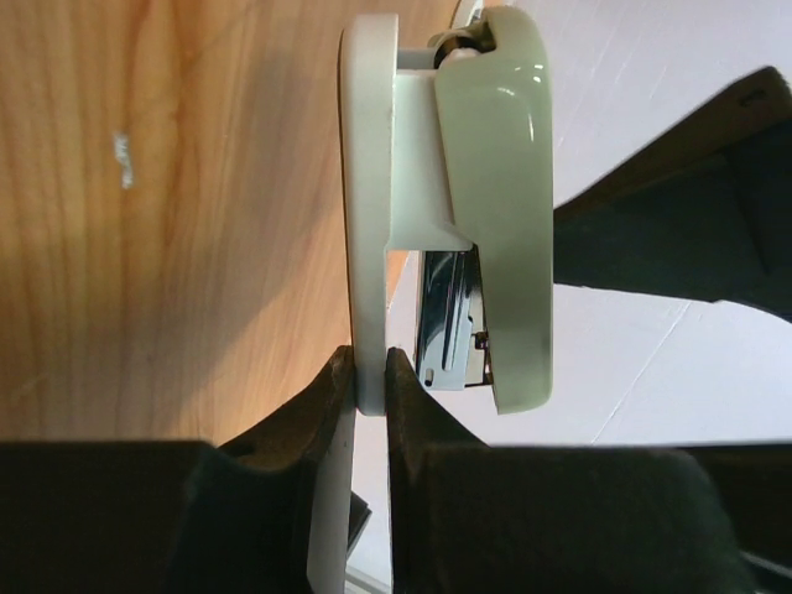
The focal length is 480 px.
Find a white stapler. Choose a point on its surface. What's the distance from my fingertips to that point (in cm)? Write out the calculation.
Where the fingertips would meet: pixel (371, 357), depth ≈ 14.9 cm
White stapler: pixel (447, 130), depth ≈ 8.8 cm
Ahead = object depth - fingertip depth = 8.8 - 14.9 = -6.1 cm
Right of the fingertips ≈ 1.6 cm
Down from the fingertips ≈ -4.9 cm
Straight-line distance = sqrt(ahead^2 + right^2 + down^2) = sqrt((-6.1)^2 + 1.6^2 + (-4.9)^2) = 8.0 cm
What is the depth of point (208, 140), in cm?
9.5
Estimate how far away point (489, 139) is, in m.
0.088
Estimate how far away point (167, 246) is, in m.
0.097
